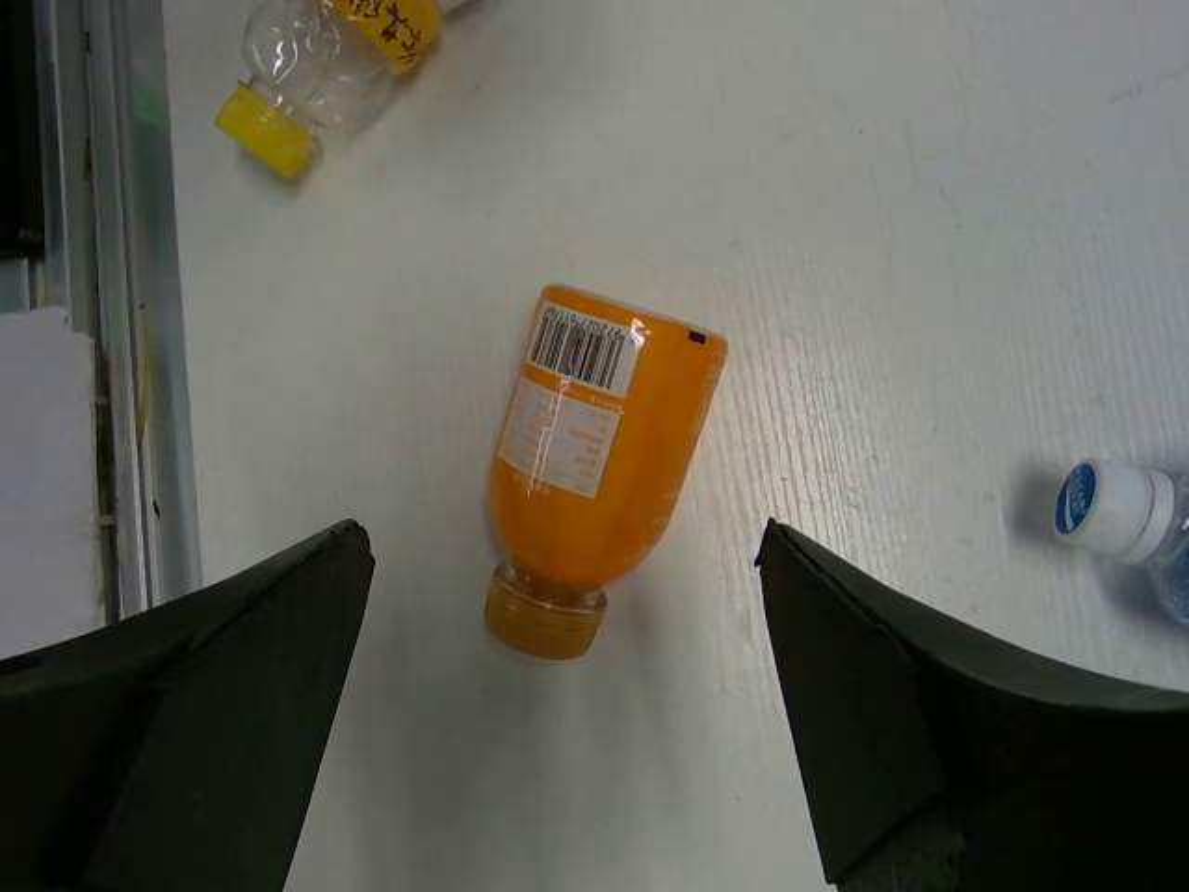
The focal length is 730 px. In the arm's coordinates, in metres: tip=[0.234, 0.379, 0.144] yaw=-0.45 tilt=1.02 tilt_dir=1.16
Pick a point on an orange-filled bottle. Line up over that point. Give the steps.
Orange-filled bottle: pixel (617, 381)
Where the gripper would land: (586, 543)
Error right in the image ≈ 0.009 m
Error up in the image ≈ 0.045 m
Image right, in the arm's axes = (cos(yaw), sin(yaw)) = (cos(-0.45), sin(-0.45)) = (0.900, -0.435)
Image up, in the arm's axes = (-sin(yaw), cos(yaw)) = (0.435, 0.900)
Move = error right * image right + error up * image up = 0.009 * (0.900, -0.435) + 0.045 * (0.435, 0.900) = (0.028, 0.037) m
Goal = tip + move = (0.234, 0.379) + (0.028, 0.037) = (0.262, 0.416) m
Distance to move = sqrt(0.028^2 + 0.037^2) = 0.046 m
Lined up before the move (within 0.02 m)? 0.046 >= 0.02, so no
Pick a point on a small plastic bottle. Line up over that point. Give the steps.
Small plastic bottle: pixel (1124, 511)
Where the gripper would land: (586, 543)
Error right in the image ≈ 0.166 m
Error up in the image ≈ 0.011 m
Image right, in the arm's axes = (cos(yaw), sin(yaw)) = (cos(-0.45), sin(-0.45)) = (0.900, -0.435)
Image up, in the arm's axes = (-sin(yaw), cos(yaw)) = (0.435, 0.900)
Move = error right * image right + error up * image up = 0.166 * (0.900, -0.435) + 0.011 * (0.435, 0.900) = (0.154, -0.062) m
Goal = tip + move = (0.234, 0.379) + (0.154, -0.062) = (0.388, 0.317) m
Distance to move = sqrt(0.154^2 + (-0.062)^2) = 0.166 m
Lined up before the move (within 0.02 m)? 0.166 >= 0.02, so no
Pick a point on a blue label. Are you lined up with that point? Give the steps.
Blue label: pixel (1074, 500)
Where the gripper would land: (586, 543)
Error right in the image ≈ 0.158 m
Error up in the image ≈ 0.015 m
Image right, in the arm's axes = (cos(yaw), sin(yaw)) = (cos(-0.45), sin(-0.45)) = (0.900, -0.435)
Image up, in the arm's axes = (-sin(yaw), cos(yaw)) = (0.435, 0.900)
Move = error right * image right + error up * image up = 0.158 * (0.900, -0.435) + 0.015 * (0.435, 0.900) = (0.149, -0.055) m
Goal = tip + move = (0.234, 0.379) + (0.149, -0.055) = (0.383, 0.324) m
Distance to move = sqrt(0.149^2 + (-0.055)^2) = 0.159 m
Lined up (within 0.02 m)? 0.159 >= 0.02, so no
